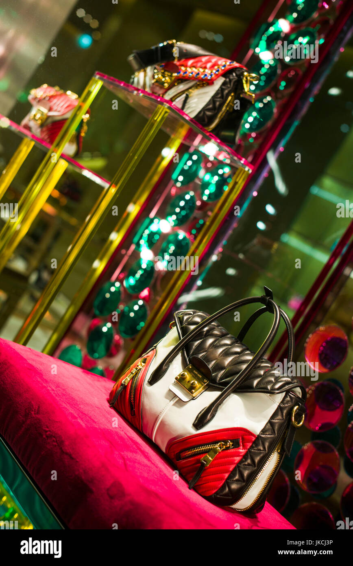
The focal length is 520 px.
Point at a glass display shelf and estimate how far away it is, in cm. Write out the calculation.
Position in the image: (173, 120)
Endpoints: (95, 72), (251, 170)
Span in the image = sqrt((251 - 95)^2 + (170 - 72)^2) = 184 px
Actual span ≈ 36.3 cm
Distance from the camera = focal length * actual span / span in the image = 520 * 36.3 / 184 = 102.6 cm
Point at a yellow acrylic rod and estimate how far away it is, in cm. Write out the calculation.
Position in the image: (92, 223)
Endpoints: (17, 342), (163, 106)
Span in the image = sqrt((163 - 17)^2 + (342 - 106)^2) = 278 px
Actual span ≈ 51.9 cm
Distance from the camera = focal length * actual span / span in the image = 520 * 51.9 / 278 = 97.1 cm
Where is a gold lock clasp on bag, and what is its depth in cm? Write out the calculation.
Position in the image: (192, 381)
Endpoints: (180, 371), (203, 390)
Span in the image = sqrt((203 - 180)^2 + (390 - 371)^2) = 30 px
Actual span ≈ 4.1 cm
Distance from the camera = focal length * actual span / span in the image = 520 * 4.1 / 30 = 71.1 cm
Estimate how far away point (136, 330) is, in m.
1.20
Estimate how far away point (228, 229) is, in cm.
129.9
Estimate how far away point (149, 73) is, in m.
1.01
